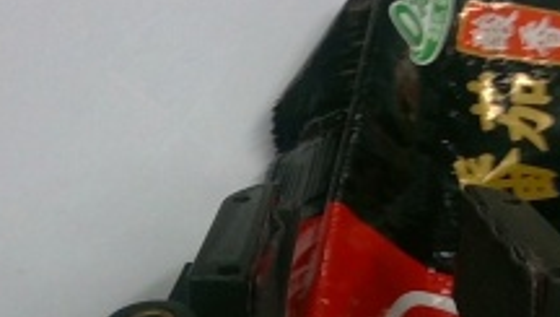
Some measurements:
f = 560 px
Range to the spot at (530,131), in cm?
14.4 centimeters
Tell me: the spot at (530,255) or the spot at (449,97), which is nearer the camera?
The spot at (530,255)
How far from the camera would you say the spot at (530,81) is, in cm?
15.2 centimeters
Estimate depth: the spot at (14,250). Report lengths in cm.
14.2 centimeters
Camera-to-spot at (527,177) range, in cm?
13.5 centimeters
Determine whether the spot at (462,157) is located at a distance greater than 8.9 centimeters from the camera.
Yes
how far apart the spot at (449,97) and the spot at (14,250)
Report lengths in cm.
11.7 centimeters
